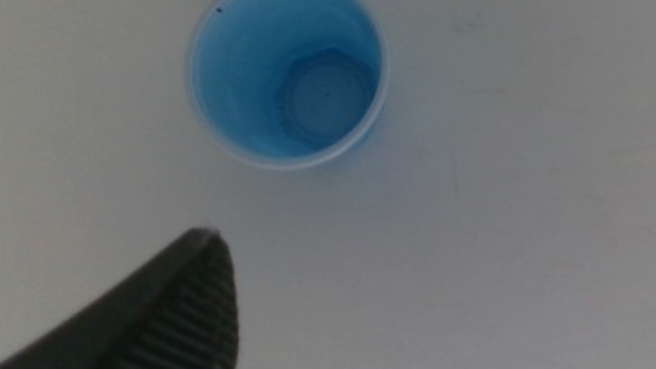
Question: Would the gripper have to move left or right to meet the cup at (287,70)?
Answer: Left

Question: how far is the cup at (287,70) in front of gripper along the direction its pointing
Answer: 25 cm

